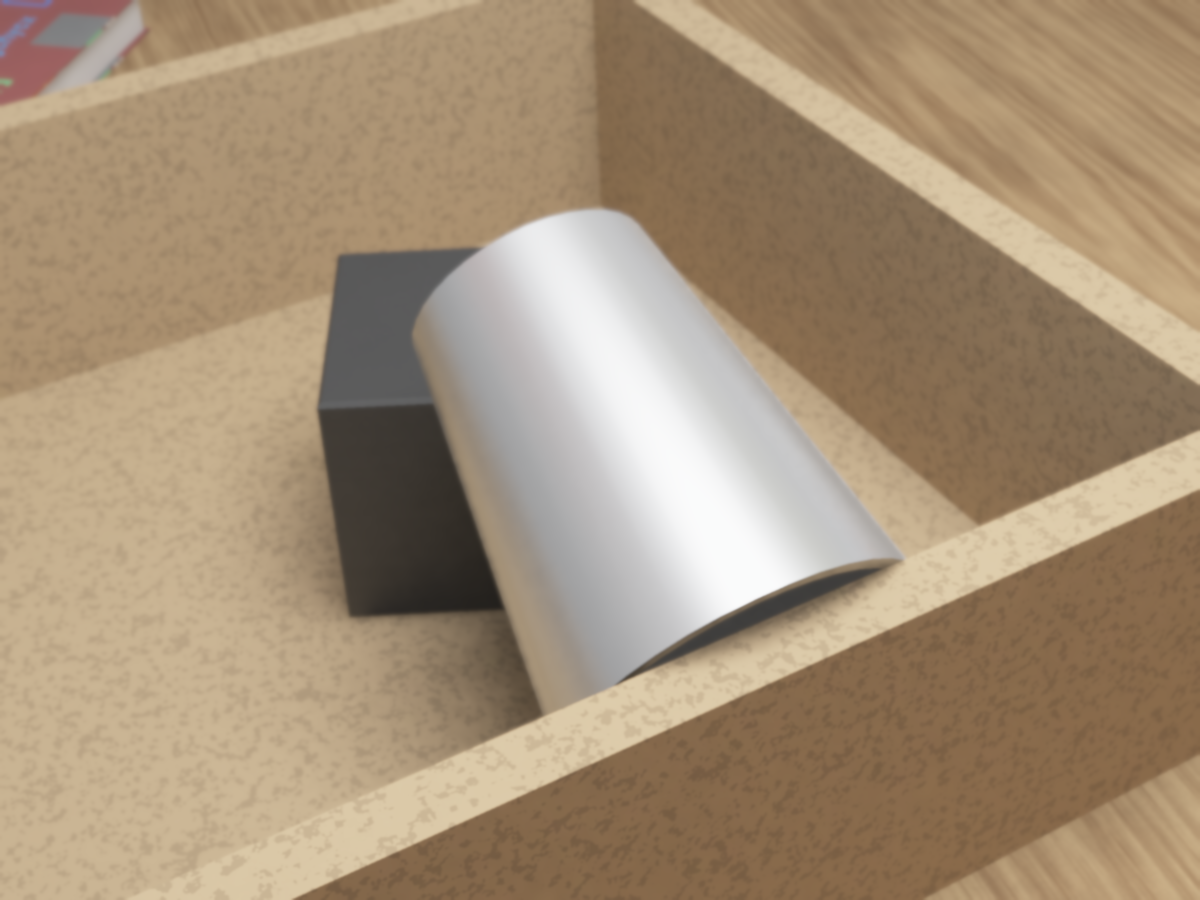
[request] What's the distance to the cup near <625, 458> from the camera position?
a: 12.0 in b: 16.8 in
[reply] a: 12.0 in
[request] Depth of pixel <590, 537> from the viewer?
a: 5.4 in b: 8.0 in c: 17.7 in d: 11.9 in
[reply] d: 11.9 in
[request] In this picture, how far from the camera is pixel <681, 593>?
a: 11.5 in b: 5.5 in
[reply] a: 11.5 in
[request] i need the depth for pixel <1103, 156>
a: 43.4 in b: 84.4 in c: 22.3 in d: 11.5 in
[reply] c: 22.3 in
